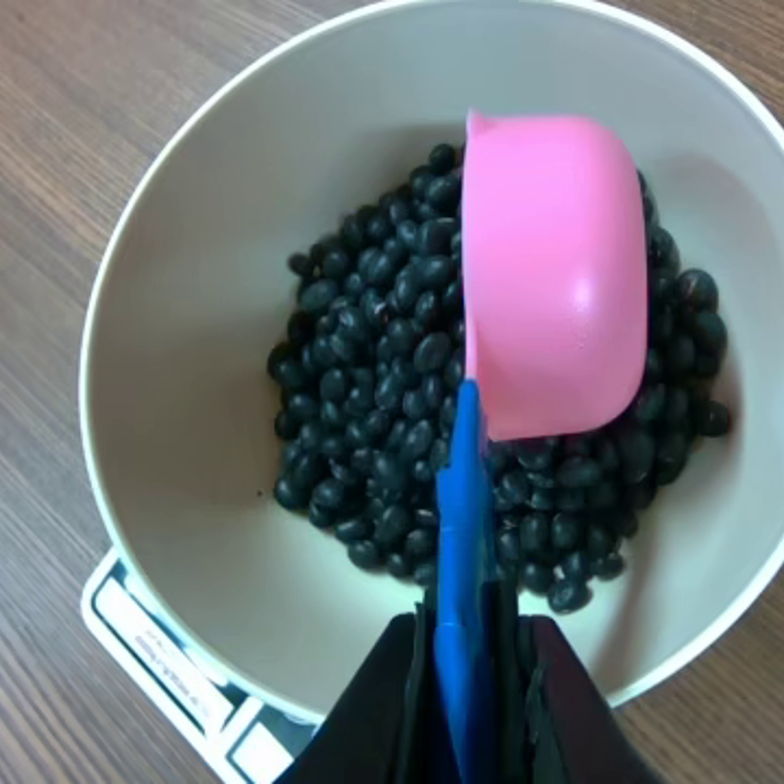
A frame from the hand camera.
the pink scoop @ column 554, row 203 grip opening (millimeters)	38
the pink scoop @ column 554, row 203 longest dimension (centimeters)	7
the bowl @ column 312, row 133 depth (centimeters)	19
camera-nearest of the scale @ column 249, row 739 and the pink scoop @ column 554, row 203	pink scoop
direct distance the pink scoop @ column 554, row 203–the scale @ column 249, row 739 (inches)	7
